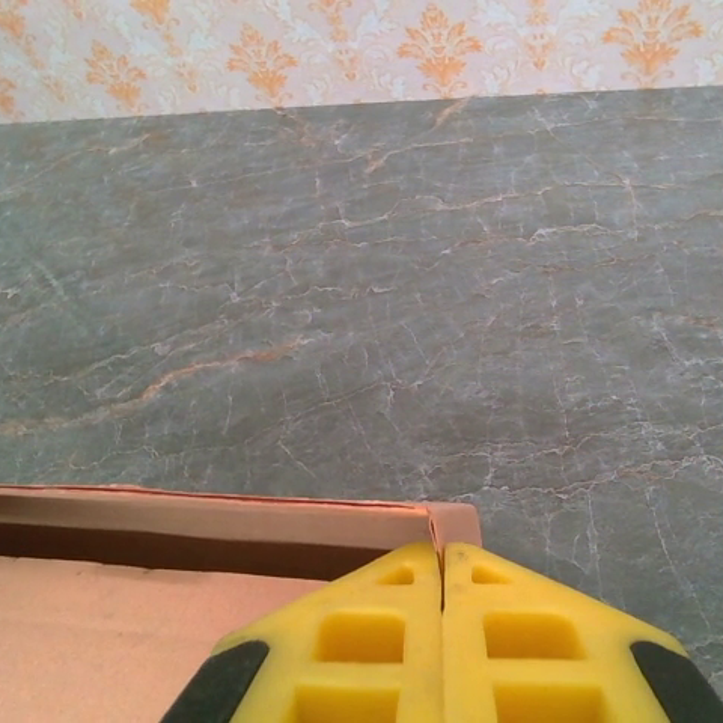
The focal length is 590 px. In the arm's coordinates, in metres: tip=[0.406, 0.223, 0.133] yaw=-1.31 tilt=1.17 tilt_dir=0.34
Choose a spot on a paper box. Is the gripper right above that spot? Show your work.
Paper box: at (186, 520)
Going straight down, the gripper lands at: (522, 712)
Offset right in the image ≈ -0.059 m
Offset up in the image ≈ 0.020 m
Image right, in the arm's axes = (cos(yaw), sin(yaw)) = (cos(-1.31), sin(-1.31)) = (0.258, -0.966)
Image up, in the arm's axes = (-sin(yaw), cos(yaw)) = (0.966, 0.258)
Move = offset right × image right + offset up × image up = -0.059 × (0.258, -0.966) + 0.020 × (0.966, 0.258) = (0.004, 0.062) m
Goal = tip + move = (0.406, 0.223) + (0.004, 0.062) = (0.410, 0.285) m
Length of the move = √(0.004² + 0.062²) = 0.062 m
Lined up (within 0.02 m)? 0.062 ≥ 0.02, so no
